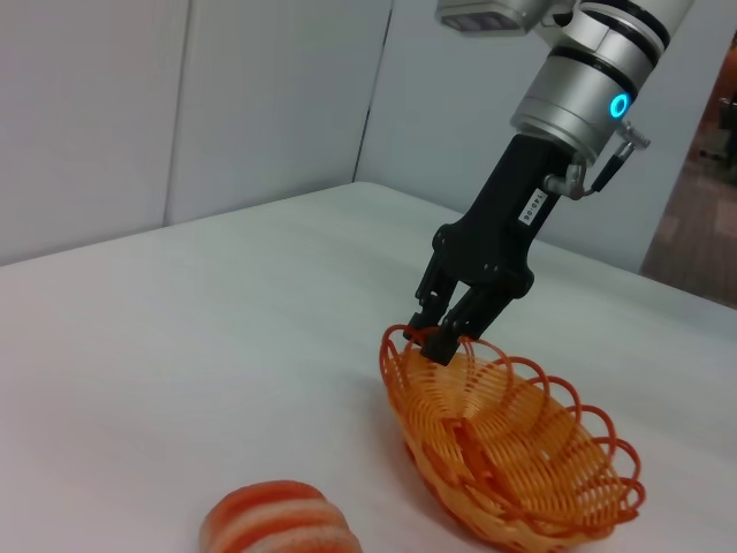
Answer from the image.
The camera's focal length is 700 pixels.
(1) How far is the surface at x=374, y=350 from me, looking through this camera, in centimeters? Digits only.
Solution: 49.1
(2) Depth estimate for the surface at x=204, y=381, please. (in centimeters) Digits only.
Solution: 40.7
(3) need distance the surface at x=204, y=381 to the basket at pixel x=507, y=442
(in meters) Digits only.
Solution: 0.174
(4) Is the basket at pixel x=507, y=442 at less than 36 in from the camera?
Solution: Yep.
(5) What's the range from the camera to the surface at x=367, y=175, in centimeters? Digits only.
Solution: 93.8
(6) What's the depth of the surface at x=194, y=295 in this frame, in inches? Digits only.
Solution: 19.9
